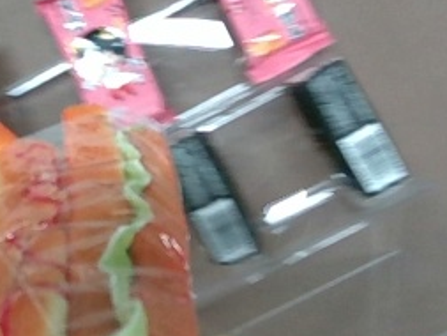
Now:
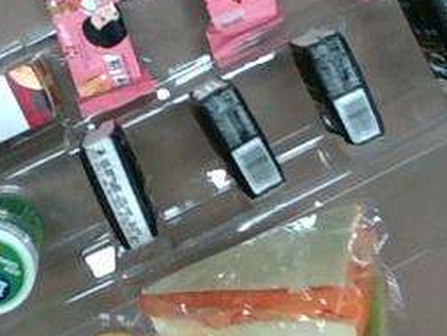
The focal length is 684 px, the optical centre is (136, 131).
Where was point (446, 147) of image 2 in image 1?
[390, 259]
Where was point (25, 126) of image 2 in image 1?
out of view
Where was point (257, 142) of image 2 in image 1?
hidden
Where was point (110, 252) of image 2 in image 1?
out of view
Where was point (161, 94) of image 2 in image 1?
hidden
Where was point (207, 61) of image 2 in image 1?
hidden
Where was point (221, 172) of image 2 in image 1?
hidden
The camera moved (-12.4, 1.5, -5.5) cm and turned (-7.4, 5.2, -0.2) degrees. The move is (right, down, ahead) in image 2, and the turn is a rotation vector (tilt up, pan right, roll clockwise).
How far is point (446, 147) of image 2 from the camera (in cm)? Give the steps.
In image 1: (390, 259)
Lens distortion: small
With the camera's turn undone = (390, 259) rotated by (7.4, -5.2, 0.2) degrees = (318, 168)
Disparity in x = 318 − 446 = -128 px
Pixels from centre = 318 − 136 = 182 px
Depth = (focal length × move right − pixels from centre × move ahead) / disparity = (684 × (-12.4) − 182 × (-5.5)) / (-128) = (-8481.6 − (-1001)) / (-128) = -7480.6 / (-128) = 58.4 cm
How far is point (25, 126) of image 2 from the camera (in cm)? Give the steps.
In image 1: out of view, so can't triangulate
Depth ≈ 44.8 cm
